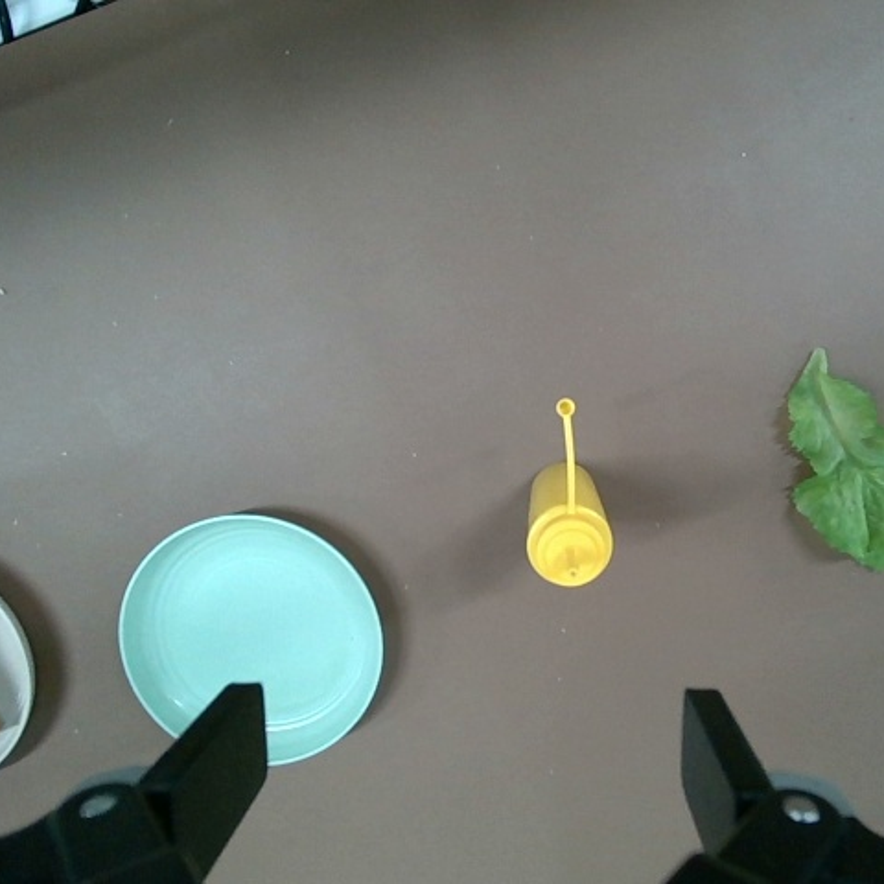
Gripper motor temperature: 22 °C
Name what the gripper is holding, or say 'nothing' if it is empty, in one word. Nothing
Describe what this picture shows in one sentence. A robot gripper's open black fingers are over a surface with a mint-green plate, a yellow squeeze bottle, a green leaf and part of a white dish.
Side offset from my fingertips to the leaf seen at 873,483 in centimeters? Should be 26.7cm right.
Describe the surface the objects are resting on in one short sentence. The objects are on a plain, flat, grey-brown surface with a few small specks.
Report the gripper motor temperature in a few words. 22 °C
